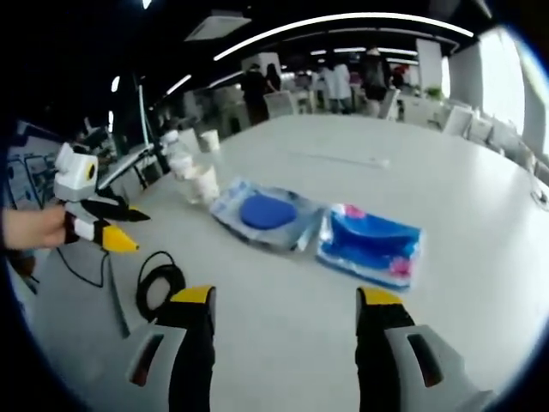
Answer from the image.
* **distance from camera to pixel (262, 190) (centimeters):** 36.6
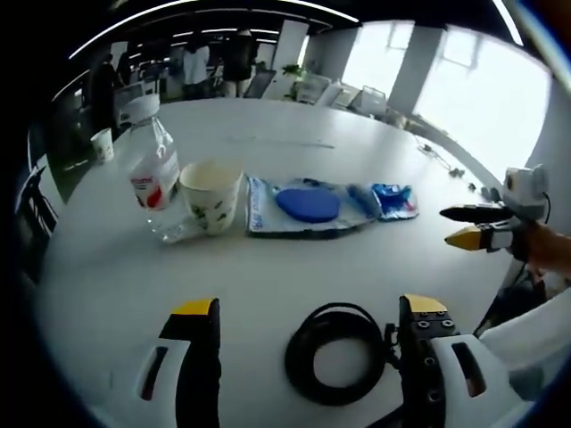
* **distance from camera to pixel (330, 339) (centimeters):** 17.0
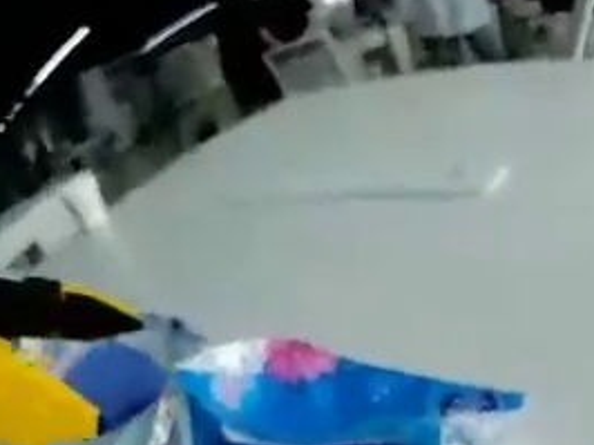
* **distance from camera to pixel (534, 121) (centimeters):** 45.1
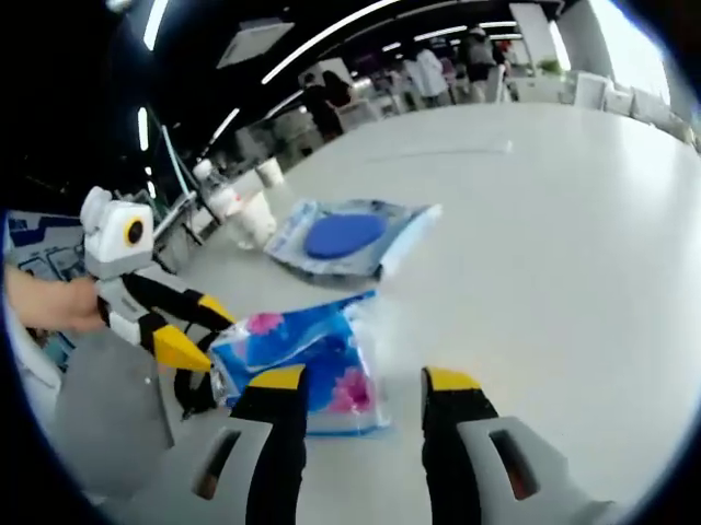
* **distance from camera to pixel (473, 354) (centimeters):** 11.9
